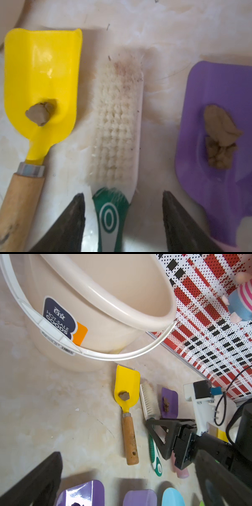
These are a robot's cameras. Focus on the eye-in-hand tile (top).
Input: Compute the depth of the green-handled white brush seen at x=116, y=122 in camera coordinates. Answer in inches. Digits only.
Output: 3.9
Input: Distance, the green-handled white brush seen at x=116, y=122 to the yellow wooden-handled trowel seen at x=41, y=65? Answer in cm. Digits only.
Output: 8.5
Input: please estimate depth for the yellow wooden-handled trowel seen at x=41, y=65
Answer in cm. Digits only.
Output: 12.1
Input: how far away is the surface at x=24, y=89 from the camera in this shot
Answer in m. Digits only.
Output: 0.121
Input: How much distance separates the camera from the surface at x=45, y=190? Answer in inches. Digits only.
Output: 4.7
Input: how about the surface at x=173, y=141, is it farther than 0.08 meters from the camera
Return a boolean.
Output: True
